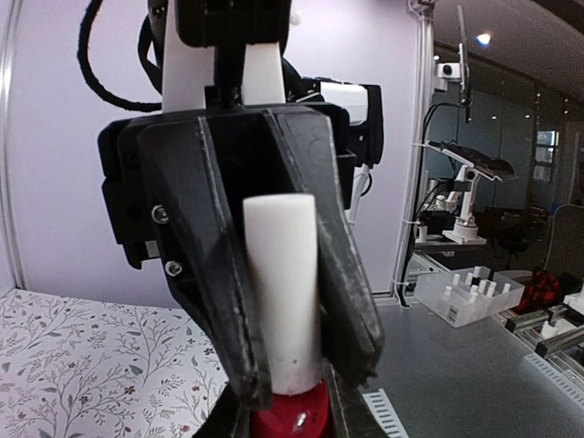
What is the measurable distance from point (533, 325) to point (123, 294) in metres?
1.01

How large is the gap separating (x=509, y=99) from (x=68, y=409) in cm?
485.1

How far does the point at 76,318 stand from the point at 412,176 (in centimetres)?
81.6

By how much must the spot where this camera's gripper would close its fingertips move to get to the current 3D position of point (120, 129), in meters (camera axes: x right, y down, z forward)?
(-0.064, -0.084, 0.010)

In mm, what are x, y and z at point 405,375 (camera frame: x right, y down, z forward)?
(199, 274, 459)

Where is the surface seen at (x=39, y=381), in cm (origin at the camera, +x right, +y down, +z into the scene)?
(-39.8, 26.6, 33.5)

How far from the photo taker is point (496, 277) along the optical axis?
0.75 meters

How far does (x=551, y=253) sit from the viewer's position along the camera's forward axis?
3.625ft

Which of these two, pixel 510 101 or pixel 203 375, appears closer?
pixel 203 375

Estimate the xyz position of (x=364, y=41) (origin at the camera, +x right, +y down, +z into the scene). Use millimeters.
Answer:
(170, -391, 614)

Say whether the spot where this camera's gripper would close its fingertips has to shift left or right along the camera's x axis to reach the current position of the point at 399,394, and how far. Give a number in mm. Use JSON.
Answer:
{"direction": "right", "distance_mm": 173}

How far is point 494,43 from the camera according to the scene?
115.58 inches

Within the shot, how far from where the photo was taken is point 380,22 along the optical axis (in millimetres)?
606

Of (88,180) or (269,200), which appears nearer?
(269,200)

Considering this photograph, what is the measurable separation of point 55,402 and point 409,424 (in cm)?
51.6

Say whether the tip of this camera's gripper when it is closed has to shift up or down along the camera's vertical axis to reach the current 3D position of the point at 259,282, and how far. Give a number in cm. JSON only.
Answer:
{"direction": "up", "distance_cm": 3.8}

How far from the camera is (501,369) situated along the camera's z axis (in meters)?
0.44

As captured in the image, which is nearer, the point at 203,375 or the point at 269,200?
the point at 269,200

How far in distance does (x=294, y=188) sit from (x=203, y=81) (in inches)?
2.37

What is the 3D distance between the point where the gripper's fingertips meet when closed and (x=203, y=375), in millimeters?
429

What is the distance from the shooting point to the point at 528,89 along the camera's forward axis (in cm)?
328.0

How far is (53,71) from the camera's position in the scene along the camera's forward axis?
0.54 metres

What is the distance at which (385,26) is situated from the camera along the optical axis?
60.9 cm

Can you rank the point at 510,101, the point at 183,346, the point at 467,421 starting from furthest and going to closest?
the point at 510,101, the point at 183,346, the point at 467,421

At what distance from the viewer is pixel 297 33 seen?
59.6cm

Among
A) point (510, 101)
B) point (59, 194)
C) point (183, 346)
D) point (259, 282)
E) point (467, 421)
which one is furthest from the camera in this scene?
point (510, 101)

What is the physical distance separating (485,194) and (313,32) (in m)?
3.97
